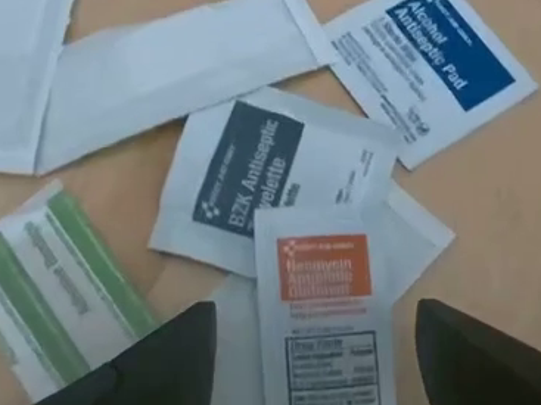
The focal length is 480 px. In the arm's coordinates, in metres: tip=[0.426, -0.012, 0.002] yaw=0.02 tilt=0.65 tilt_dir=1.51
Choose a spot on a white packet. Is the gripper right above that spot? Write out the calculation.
White packet: at (142, 74)
Where the gripper would land: (319, 320)
Error right in the image ≈ -0.048 m
Error up in the image ≈ 0.068 m
Image right, in the arm's axes = (cos(yaw), sin(yaw)) = (cos(0.02), sin(0.02)) = (1.000, 0.020)
Image up, in the arm's axes = (-sin(yaw), cos(yaw)) = (-0.020, 1.000)
Move = error right × image right + error up × image up = -0.048 × (1.000, 0.020) + 0.068 × (-0.020, 1.000) = (-0.049, 0.067) m
New position = tip + move = (0.426, -0.012) + (-0.049, 0.067) = (0.377, 0.055) m
Length of the move = √((-0.049)² + 0.067²) = 0.083 m
Lined up (within 0.02 m)? 0.083 ≥ 0.02, so no
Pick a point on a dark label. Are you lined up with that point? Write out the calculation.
Dark label: at (251, 164)
Where the gripper would land: (319, 320)
Error right in the image ≈ -0.017 m
Error up in the image ≈ 0.041 m
Image right, in the arm's axes = (cos(yaw), sin(yaw)) = (cos(0.02), sin(0.02)) = (1.000, 0.020)
Image up, in the arm's axes = (-sin(yaw), cos(yaw)) = (-0.020, 1.000)
Move = error right × image right + error up × image up = -0.017 × (1.000, 0.020) + 0.041 × (-0.020, 1.000) = (-0.018, 0.041) m
New position = tip + move = (0.426, -0.012) + (-0.018, 0.041) = (0.408, 0.029) m
Length of the move = √((-0.018)² + 0.041²) = 0.045 m
Lined up (within 0.02 m)? 0.045 ≥ 0.02, so no
